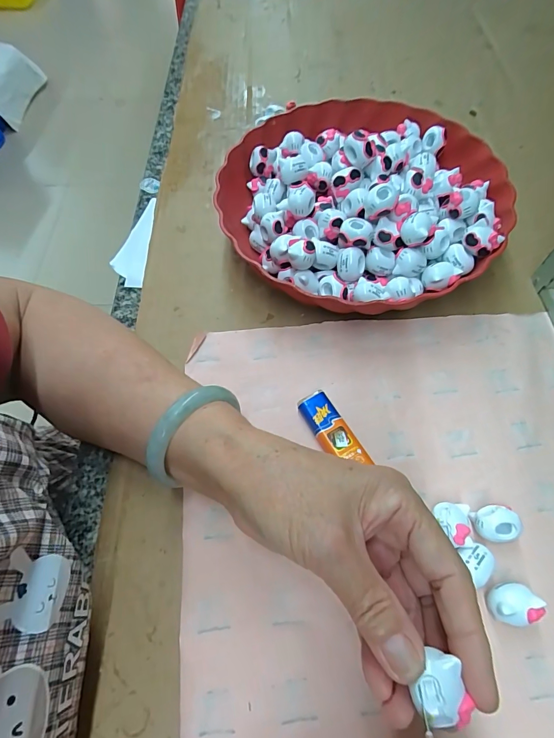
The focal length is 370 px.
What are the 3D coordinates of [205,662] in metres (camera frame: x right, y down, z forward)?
(-0.040, 0.165, 0.211)

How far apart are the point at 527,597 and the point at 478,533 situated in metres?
0.04

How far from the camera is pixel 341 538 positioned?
154 millimetres

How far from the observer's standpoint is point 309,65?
1.723 ft

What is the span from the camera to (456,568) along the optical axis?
0.16m

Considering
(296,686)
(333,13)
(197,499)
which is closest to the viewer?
(296,686)

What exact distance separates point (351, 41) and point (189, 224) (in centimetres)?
39.1

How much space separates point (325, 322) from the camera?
0.31 m

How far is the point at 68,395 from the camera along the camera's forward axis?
233mm

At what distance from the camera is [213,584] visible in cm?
23.0

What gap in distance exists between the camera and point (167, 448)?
20.6cm

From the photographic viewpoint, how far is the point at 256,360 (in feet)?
0.98

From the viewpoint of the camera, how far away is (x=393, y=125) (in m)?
0.36

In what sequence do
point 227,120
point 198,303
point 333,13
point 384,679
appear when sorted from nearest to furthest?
point 384,679, point 198,303, point 227,120, point 333,13

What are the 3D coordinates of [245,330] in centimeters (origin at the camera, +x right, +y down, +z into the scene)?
(-2.6, -3.2, 31.3)

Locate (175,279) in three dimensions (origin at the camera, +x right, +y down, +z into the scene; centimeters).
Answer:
(-9.3, -8.1, 34.2)

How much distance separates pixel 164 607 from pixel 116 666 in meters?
0.04

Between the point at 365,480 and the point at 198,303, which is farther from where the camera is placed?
the point at 198,303

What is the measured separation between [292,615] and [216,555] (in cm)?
5.7

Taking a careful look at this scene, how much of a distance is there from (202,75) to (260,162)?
24.7cm

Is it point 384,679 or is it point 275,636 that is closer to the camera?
point 384,679

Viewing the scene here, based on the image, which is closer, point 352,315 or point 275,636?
point 275,636

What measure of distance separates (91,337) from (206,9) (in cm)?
63.7
